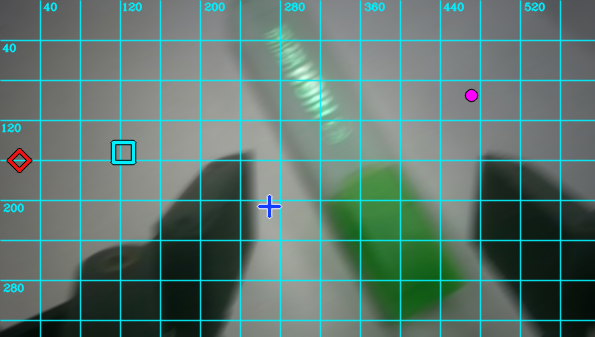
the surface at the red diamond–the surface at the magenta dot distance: 0.162m
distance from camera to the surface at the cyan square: 0.146m
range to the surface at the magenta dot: 0.136m
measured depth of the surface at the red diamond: 0.151m
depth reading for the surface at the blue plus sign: 0.133m
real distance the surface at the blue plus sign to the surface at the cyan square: 0.056m
